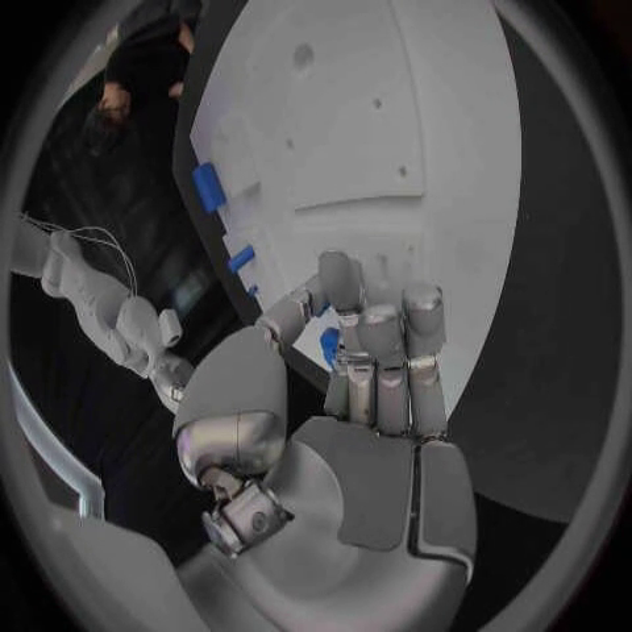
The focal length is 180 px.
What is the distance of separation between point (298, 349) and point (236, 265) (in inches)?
8.01

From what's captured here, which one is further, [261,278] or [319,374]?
[319,374]

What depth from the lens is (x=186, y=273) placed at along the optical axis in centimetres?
70.1

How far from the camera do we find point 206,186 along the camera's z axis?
8.01 inches

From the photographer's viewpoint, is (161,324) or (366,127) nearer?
(366,127)

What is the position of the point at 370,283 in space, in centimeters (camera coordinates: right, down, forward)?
(4.0, -1.9, 13.2)

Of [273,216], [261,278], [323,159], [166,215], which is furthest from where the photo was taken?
[166,215]

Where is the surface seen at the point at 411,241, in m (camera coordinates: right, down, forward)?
(0.055, -0.035, 0.094)

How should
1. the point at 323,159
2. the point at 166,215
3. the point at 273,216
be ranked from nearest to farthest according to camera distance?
the point at 323,159 → the point at 273,216 → the point at 166,215

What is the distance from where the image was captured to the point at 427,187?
79 mm

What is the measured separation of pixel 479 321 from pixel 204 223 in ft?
1.81

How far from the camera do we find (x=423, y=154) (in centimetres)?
7.0

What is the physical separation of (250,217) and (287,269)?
7.8 centimetres

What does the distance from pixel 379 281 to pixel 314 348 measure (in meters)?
0.20

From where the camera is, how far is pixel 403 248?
10.0 cm

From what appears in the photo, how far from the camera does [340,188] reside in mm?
108

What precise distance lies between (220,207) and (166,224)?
0.57 metres

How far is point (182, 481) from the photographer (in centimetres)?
57.9

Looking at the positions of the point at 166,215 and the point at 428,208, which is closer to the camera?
the point at 428,208

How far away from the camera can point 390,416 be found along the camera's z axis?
0.08 metres

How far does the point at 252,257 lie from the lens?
0.23 meters

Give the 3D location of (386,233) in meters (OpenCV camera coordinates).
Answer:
(0.042, -0.041, 0.103)
